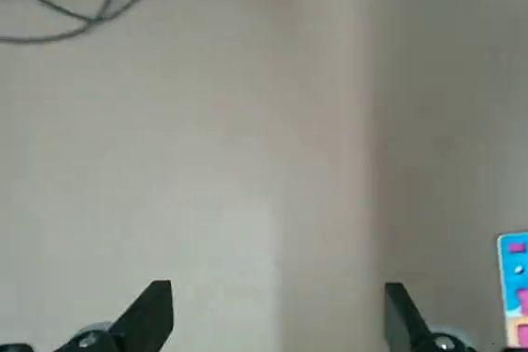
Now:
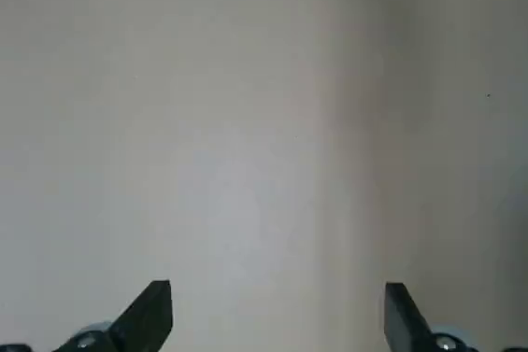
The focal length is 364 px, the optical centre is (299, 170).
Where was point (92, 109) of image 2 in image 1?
[8, 163]
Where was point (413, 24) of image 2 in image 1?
[315, 77]
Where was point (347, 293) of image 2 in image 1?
out of view
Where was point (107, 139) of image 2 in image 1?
[21, 192]
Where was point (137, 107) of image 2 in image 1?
[51, 161]
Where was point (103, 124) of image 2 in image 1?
[18, 178]
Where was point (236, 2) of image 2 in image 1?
[144, 60]
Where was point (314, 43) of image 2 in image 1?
[218, 97]
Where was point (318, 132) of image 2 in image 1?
[224, 185]
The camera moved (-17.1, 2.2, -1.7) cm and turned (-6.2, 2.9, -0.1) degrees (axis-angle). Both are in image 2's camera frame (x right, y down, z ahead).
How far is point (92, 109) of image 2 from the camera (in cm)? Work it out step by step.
Same point in image 1: (8, 163)
Lens distortion: small
With the camera's turn undone = (8, 163) rotated by (6.2, -2.9, 0.1) degrees = (-26, 122)
Disparity in x = -26 − 92 = -118 px
Pixels from centre = -26 − 299 = -325 px
Depth = (focal length × move right − pixels from centre × move ahead) / disparity = (364 × (-17.1) − (-325) × (-1.7)) / (-118) = (-6224.4 − 552.5) / (-118) = -6776.9 / (-118) = 57.4 cm
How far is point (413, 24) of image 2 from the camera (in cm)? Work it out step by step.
Same point in image 1: (315, 77)
Lens distortion: small
With the camera's turn undone = (315, 77) rotated by (6.2, -2.9, 0.1) degrees = (297, 34)
Disparity in x = 297 − 413 = -116 px
Pixels from centre = 297 − 299 = -2 px
Depth = (focal length × move right − pixels from centre × move ahead) / disparity = (364 × (-17.1) − (-2) × (-1.7)) / (-116) = (-6224.4 − 3.4) / (-116) = -6227.8 / (-116) = 53.7 cm
